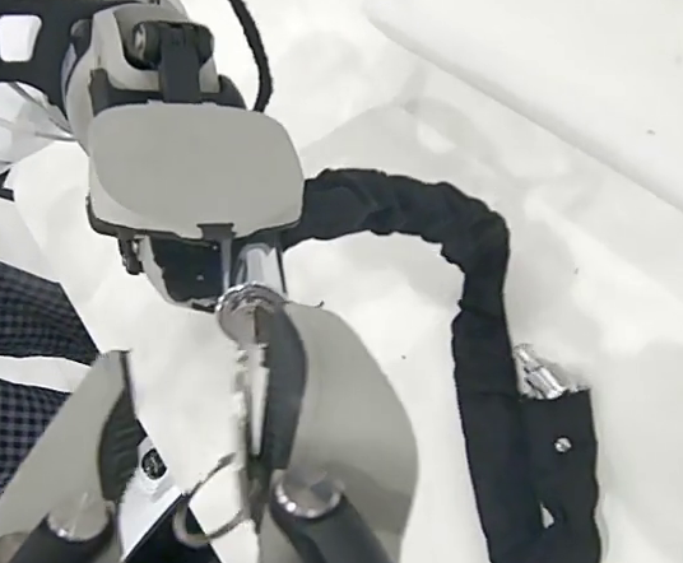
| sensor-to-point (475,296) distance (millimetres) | 390 |
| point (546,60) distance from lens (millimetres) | 369 |
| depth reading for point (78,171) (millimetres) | 651 |
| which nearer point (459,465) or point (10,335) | point (459,465) |
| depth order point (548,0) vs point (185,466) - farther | point (185,466) |
